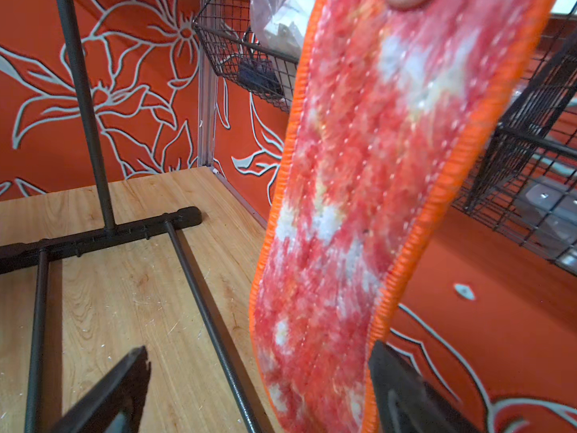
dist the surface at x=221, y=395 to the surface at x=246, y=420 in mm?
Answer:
Around 41 millimeters.
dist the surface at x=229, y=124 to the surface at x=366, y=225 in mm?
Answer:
Around 585 millimeters.
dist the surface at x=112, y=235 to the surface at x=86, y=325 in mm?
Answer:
Around 146 millimeters.
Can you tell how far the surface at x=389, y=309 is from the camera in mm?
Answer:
Around 115 millimeters.
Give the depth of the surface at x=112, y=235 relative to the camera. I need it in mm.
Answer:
Around 422 millimeters.
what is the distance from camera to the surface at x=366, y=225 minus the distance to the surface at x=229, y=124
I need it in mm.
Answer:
Around -514 millimeters.
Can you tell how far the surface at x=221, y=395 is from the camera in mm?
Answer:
Around 307 millimeters.
